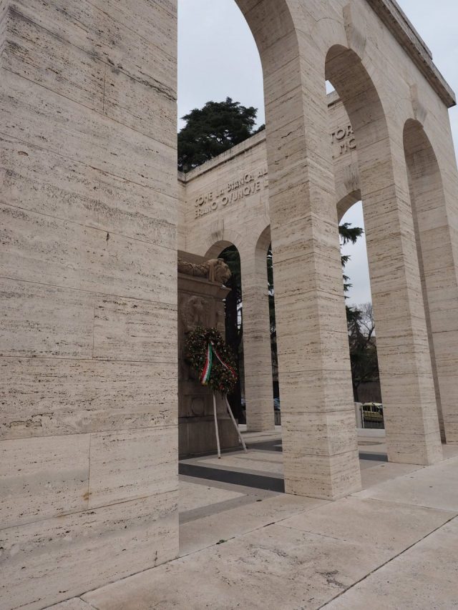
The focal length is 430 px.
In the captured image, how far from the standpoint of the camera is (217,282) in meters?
10.7

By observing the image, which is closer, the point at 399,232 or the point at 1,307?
the point at 1,307

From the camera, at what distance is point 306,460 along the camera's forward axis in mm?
5492

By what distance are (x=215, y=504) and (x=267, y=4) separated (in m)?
7.23

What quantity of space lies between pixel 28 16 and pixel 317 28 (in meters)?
5.33

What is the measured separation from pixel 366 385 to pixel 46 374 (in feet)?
126

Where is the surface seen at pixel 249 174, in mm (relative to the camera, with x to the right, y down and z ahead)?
(846, -5402, 17672)

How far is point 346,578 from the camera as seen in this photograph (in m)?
2.99

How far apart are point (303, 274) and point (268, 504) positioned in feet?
9.76

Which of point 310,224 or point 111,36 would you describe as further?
point 310,224

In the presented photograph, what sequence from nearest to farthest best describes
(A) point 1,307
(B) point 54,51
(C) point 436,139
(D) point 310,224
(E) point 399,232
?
(A) point 1,307 < (B) point 54,51 < (D) point 310,224 < (E) point 399,232 < (C) point 436,139

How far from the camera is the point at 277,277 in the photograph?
6.26m

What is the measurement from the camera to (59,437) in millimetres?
2969

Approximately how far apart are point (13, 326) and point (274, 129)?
5.20m

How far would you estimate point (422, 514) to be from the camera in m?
4.48

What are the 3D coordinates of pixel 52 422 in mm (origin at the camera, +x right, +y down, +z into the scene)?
(-1224, 819, 2955)

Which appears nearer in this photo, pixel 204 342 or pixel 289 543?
pixel 289 543

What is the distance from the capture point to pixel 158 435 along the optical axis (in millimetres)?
3539

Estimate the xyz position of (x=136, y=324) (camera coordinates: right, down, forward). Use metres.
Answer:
(-0.78, 0.16, 3.58)

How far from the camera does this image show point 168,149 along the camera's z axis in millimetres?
4113

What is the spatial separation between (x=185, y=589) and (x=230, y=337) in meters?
20.8

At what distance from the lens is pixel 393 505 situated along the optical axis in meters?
4.89

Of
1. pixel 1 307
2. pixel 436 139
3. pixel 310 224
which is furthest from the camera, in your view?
pixel 436 139
